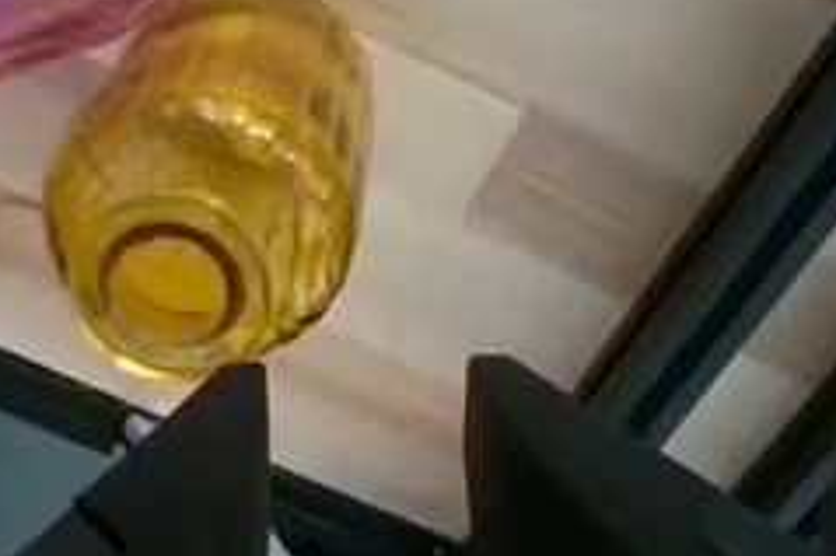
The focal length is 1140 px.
To tow the yellow vase toward the nearer side edge of the picture, do you pull it left?
Answer:
yes
In a vertically flipped version of this photo, is the yellow vase on the right or left?
Answer:
left
